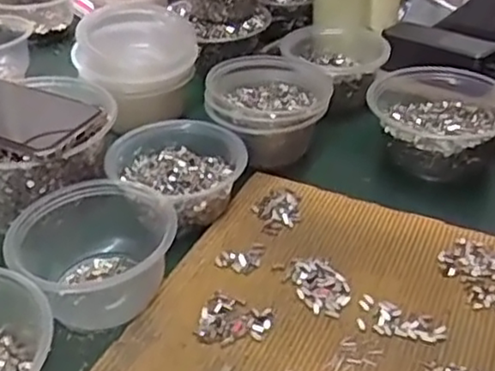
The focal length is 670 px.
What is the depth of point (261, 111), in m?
0.613
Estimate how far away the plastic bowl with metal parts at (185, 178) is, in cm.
57.8
